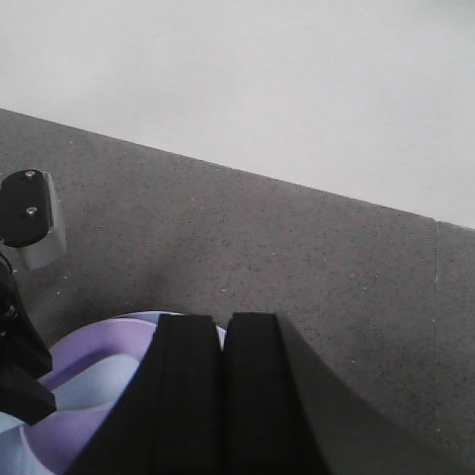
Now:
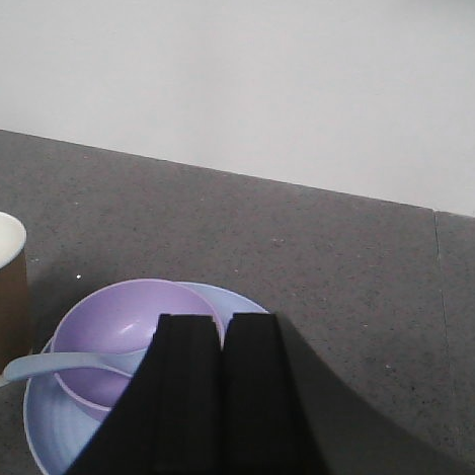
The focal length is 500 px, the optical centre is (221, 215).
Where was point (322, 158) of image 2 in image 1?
[322, 160]
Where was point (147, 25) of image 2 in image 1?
[137, 6]
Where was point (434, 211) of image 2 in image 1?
[436, 221]
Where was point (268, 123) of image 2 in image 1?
[267, 119]
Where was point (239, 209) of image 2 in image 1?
[231, 213]
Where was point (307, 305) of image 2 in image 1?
hidden
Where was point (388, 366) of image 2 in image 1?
hidden
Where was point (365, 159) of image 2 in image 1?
[367, 164]
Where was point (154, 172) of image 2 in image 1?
[143, 164]
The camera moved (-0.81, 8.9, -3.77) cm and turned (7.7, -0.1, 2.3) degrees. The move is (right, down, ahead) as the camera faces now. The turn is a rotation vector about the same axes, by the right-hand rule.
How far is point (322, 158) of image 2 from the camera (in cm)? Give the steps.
Match in image 1: (322, 160)
Lens distortion: small
With the camera's turn undone = (322, 160) rotated by (-7.7, 0.1, -2.3) degrees = (321, 223)
Shift in y = 223 - 158 = 65 px
Pixels from centre = 223 - 215 = 8 px
Depth = (focal length · move down - pixels from centre · move ahead) / shift = (500 · 8.9 - 8 · (-3.77)) / 65 = (4450 - (-30.16)) / 65 = 4480.16 / 65 = 68.9 cm
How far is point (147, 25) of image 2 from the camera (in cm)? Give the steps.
Match in image 1: (137, 6)
Lens distortion: small
With the camera's turn undone = (137, 6) rotated by (-7.7, 0.1, -2.3) degrees = (135, 84)
Shift in y = 84 - 25 = 59 px
Pixels from centre = 84 - 215 = -131 px
Depth = (focal length · move down - pixels from centre · move ahead) / shift = (500 · 8.9 - (-131) · (-3.77)) / 59 = (4450 - 493.87) / 59 = 3956.13 / 59 = 67.1 cm
